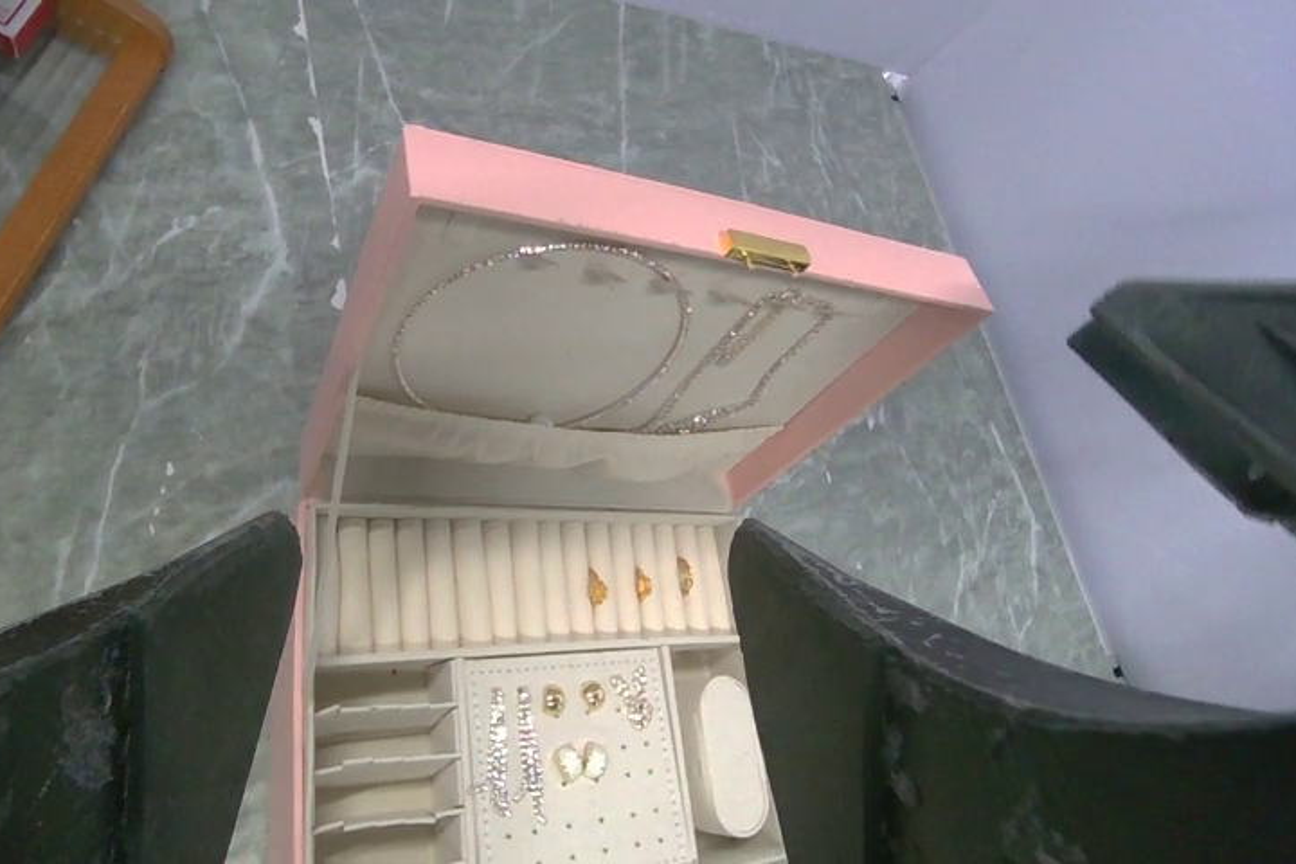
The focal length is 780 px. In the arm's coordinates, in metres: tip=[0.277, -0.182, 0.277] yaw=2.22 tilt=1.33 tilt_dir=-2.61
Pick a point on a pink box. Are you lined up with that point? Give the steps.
Pink box: pixel (616, 337)
Spot straight below the gripper: (310, 655)
Offset right in the image ~ 0.083 m
Offset up in the image ~ 0.114 m
Image right, in the arm's axes = (cos(yaw), sin(yaw)) = (cos(2.22), sin(2.22)) = (-0.605, 0.797)
Image up, in the arm's axes = (-sin(yaw), cos(yaw)) = (-0.797, -0.605)
Move = offset right * image right + offset up * image up = 0.083 * (-0.605, 0.797) + 0.114 * (-0.797, -0.605) = (-0.141, -0.003) m
Goal = tip + move = (0.277, -0.182) + (-0.141, -0.003) = (0.136, -0.185) m
Length of the move = sqrt((-0.141)**2 + (-0.003)**2) = 0.141 m
Lined up (within 0.02 m)? 0.141 >= 0.02, so no
